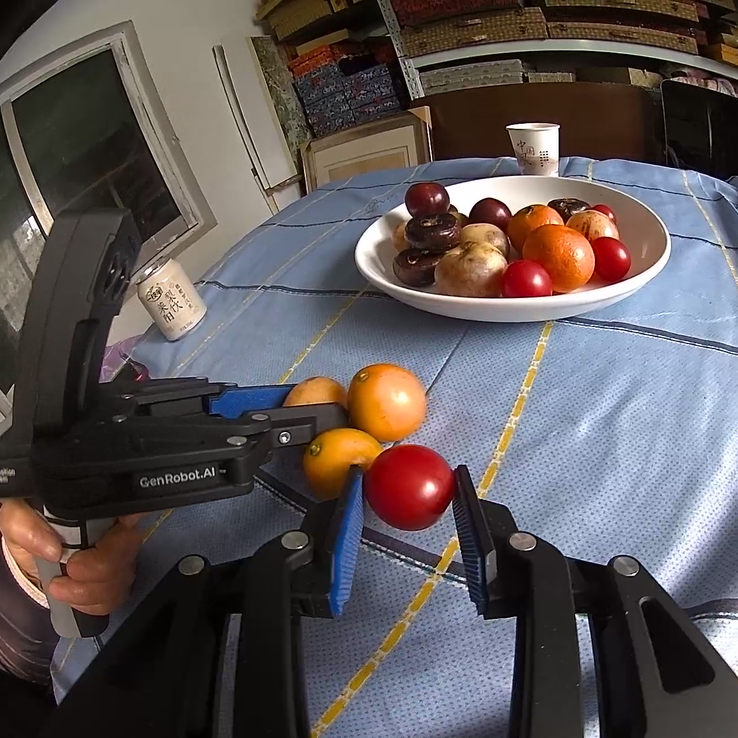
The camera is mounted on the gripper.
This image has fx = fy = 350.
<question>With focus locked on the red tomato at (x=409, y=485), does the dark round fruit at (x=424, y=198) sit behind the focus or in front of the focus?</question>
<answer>behind the focus</answer>
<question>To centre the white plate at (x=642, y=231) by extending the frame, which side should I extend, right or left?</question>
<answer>right</answer>
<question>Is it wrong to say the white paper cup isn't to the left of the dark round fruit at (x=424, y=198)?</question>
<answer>no</answer>
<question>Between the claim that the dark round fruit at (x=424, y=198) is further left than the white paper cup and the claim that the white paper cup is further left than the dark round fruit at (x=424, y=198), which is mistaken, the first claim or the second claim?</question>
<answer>the second claim</answer>
